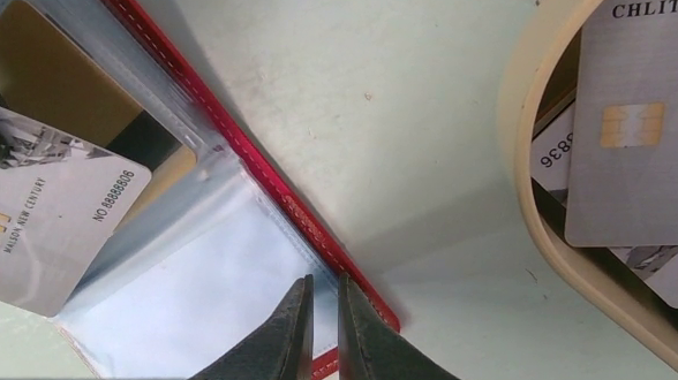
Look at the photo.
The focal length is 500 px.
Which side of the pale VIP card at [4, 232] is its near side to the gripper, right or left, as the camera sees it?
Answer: right
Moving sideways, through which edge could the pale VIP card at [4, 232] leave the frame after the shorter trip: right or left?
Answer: left
